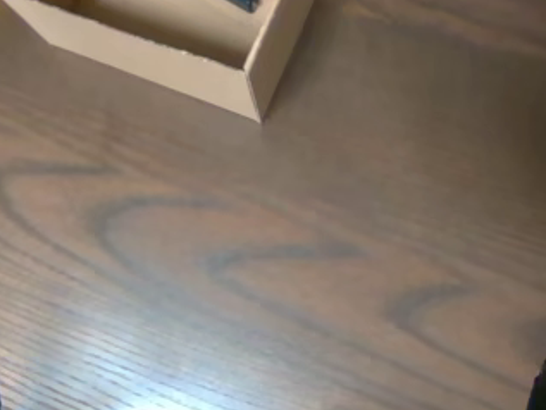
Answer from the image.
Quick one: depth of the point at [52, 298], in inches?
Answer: 16.7
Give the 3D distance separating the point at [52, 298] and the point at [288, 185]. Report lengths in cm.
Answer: 20.1
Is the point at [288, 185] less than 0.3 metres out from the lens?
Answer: no
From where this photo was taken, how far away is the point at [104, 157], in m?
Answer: 0.438
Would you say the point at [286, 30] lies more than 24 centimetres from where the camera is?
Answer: yes
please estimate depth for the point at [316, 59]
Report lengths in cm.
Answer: 44.0
